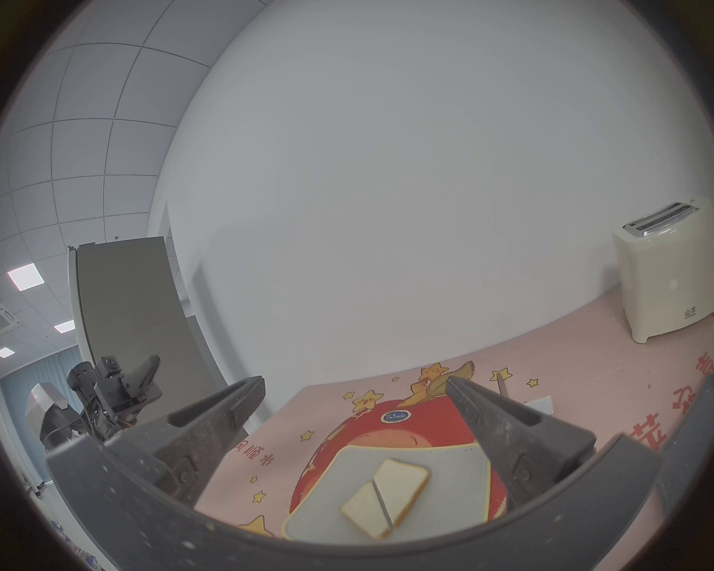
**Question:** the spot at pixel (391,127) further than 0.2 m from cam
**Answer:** yes

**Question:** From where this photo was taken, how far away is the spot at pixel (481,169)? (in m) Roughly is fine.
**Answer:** 0.33

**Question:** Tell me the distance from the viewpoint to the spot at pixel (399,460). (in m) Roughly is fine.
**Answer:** 0.23

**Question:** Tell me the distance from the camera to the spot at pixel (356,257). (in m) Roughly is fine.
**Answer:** 0.50

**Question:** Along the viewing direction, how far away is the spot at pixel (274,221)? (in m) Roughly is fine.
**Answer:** 0.60

